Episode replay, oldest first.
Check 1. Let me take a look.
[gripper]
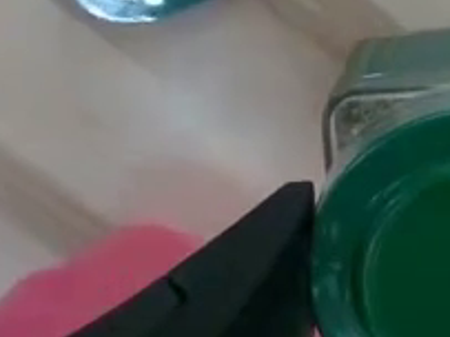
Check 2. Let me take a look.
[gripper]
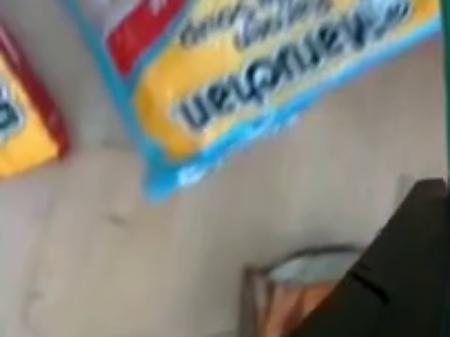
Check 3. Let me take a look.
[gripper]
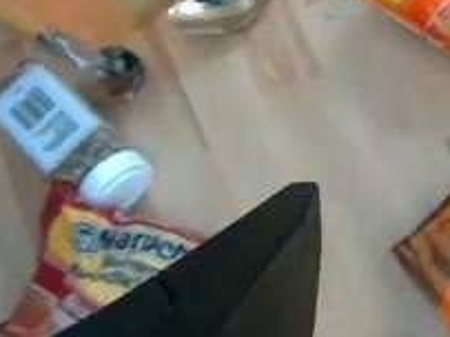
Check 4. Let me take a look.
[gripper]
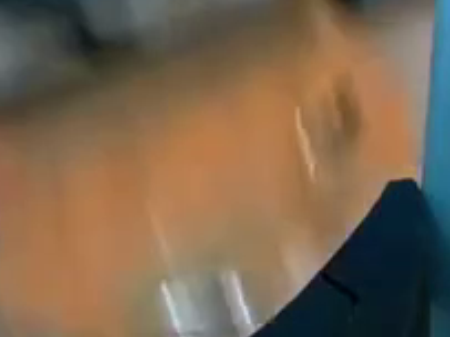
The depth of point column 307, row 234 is 18 inches.
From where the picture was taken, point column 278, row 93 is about 22 inches away.
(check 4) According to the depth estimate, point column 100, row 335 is 19 inches from the camera.
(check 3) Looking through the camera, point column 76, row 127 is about 18 inches away.
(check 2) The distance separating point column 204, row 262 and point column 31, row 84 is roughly 4 inches.
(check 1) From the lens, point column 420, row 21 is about 8 inches away.
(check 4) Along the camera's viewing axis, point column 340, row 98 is 21 inches out.
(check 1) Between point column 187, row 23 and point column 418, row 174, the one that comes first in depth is point column 418, row 174.
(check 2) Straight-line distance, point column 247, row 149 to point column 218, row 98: 2 inches.
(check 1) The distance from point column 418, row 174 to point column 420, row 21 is 5 inches.
